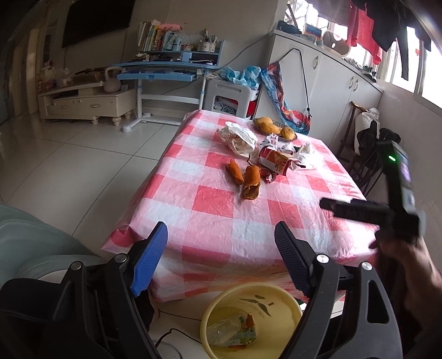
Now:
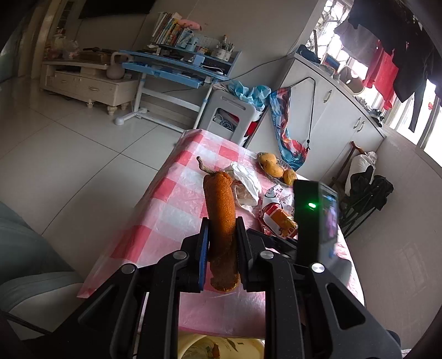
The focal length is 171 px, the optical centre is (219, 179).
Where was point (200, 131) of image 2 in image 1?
[199, 111]
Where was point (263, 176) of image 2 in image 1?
[262, 135]
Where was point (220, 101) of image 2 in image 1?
[216, 89]
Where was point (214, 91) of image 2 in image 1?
[208, 81]
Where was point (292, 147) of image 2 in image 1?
[293, 117]
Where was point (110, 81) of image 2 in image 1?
[110, 95]
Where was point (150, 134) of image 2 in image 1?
[158, 134]
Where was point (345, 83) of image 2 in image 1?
[331, 47]
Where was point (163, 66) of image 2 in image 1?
[156, 70]
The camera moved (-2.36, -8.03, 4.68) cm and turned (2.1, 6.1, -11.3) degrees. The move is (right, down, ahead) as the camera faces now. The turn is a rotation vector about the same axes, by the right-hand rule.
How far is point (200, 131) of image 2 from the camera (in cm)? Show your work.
Match in image 1: (199, 111)
Lens distortion: too large to triangulate
Estimated depth ≈ 46.7 cm
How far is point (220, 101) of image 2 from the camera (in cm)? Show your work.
Match in image 1: (216, 89)
Lens distortion: too large to triangulate
Estimated depth ≈ 112.6 cm
